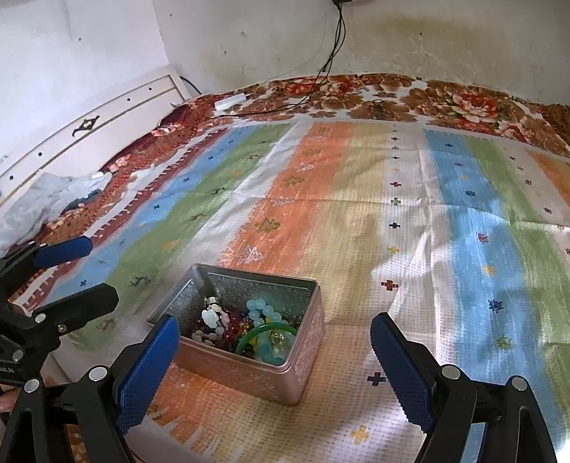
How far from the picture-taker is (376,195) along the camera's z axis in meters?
0.425

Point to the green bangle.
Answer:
(255, 333)

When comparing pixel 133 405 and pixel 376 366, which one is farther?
pixel 376 366

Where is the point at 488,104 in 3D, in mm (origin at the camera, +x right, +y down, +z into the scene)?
(710, -457, 660)

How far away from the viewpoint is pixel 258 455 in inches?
6.16

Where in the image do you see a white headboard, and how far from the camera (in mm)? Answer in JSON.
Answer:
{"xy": [105, 115], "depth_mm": 877}

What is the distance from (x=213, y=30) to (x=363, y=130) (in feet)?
3.120

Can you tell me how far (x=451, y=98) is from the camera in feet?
2.409

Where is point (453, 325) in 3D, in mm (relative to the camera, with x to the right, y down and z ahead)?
(174, 93, 225)

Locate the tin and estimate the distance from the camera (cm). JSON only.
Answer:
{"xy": [280, 377], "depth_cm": 16.5}

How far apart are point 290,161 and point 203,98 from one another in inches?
33.42

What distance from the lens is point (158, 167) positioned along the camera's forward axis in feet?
2.369

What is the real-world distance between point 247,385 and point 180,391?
0.079 metres

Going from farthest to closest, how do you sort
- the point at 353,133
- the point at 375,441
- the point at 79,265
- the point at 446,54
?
the point at 446,54, the point at 353,133, the point at 79,265, the point at 375,441

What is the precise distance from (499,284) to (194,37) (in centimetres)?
149.4

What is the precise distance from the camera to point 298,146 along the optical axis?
63.8 centimetres

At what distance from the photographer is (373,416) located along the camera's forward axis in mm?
169

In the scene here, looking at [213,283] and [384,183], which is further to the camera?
[384,183]

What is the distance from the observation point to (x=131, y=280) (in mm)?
353

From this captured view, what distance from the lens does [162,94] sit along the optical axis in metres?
1.124
